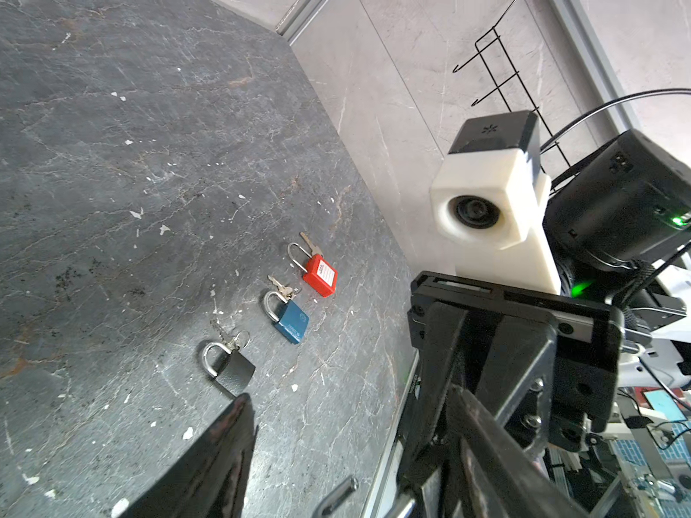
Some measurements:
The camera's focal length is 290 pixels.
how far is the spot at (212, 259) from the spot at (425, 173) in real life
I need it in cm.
54.4 cm.

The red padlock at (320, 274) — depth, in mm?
405 mm.

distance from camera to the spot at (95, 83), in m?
0.283 m.

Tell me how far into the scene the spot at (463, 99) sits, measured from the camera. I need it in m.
0.606 m.

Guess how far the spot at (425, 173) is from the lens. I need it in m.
0.692 m.

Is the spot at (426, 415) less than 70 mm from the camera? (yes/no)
No.

